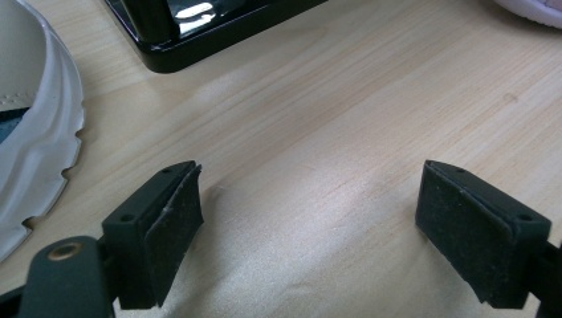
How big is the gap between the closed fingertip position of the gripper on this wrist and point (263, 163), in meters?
0.018

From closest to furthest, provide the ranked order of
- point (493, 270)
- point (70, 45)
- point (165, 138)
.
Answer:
point (493, 270) < point (165, 138) < point (70, 45)

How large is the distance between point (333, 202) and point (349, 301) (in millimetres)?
33

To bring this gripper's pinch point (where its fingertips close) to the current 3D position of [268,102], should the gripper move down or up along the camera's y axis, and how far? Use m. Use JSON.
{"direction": "up", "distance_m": 0.033}

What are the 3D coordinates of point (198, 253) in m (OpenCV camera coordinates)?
(-0.028, 0.032, 0.098)

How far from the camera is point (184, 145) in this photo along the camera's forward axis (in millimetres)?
118

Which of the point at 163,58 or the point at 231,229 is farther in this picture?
the point at 163,58

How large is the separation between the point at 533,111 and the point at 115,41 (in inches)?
7.99

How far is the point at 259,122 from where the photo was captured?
0.124m

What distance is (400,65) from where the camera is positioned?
14.1cm

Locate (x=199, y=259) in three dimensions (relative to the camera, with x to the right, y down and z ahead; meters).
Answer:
(-0.028, 0.034, 0.097)

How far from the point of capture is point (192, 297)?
0.300 feet

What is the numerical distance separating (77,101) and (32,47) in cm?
2.2

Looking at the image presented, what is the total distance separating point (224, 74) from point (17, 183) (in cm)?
8.8

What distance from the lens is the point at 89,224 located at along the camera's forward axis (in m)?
0.102

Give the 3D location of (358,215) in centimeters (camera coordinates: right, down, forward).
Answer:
(2.8, 2.0, 10.5)

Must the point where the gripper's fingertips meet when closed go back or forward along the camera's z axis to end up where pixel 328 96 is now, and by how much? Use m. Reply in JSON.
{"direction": "forward", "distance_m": 0.018}

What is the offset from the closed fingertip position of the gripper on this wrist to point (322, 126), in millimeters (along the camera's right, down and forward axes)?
(8, -21, 10)

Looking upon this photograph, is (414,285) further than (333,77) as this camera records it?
No

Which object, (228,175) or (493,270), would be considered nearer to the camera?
(493,270)

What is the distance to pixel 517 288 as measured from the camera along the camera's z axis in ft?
0.201

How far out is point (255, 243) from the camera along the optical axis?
0.100 m

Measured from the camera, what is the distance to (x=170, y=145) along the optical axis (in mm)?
118

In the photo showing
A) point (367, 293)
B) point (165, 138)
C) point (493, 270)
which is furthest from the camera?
point (165, 138)

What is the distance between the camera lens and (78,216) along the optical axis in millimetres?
103

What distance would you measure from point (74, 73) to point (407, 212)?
0.458 feet

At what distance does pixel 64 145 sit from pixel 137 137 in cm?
2.5
